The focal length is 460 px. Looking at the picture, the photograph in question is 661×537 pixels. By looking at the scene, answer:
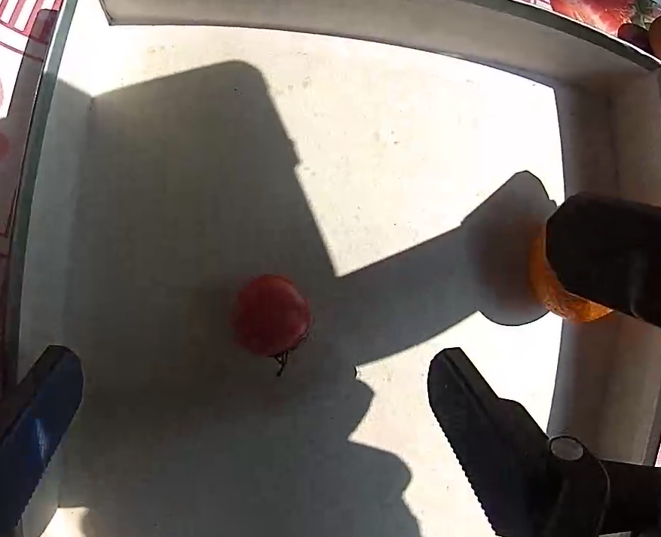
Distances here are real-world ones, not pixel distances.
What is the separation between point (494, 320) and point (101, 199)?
138 millimetres

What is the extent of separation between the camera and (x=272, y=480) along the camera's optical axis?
142 mm

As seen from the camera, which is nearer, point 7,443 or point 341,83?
point 7,443

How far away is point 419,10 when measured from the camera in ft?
0.433

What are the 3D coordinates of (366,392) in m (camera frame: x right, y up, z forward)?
(0.012, -0.040, 0.147)

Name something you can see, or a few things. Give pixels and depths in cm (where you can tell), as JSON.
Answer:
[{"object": "orange", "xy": [563, 291]}, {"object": "red tomato", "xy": [273, 313], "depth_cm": 12.4}]

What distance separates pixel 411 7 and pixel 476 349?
0.114 meters

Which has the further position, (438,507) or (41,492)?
(438,507)

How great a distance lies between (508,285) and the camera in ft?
0.509

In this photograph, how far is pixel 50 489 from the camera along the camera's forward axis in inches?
4.94

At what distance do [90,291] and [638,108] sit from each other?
0.215 meters

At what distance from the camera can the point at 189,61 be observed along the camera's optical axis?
140 mm

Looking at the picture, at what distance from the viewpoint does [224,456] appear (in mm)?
140

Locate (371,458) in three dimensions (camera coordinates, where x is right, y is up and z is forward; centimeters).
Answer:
(1.6, -6.3, 14.7)

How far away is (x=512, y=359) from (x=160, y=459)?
0.124m

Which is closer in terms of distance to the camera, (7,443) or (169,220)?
(7,443)

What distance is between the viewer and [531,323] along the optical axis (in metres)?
0.157

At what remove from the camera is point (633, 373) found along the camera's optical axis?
5.91 inches
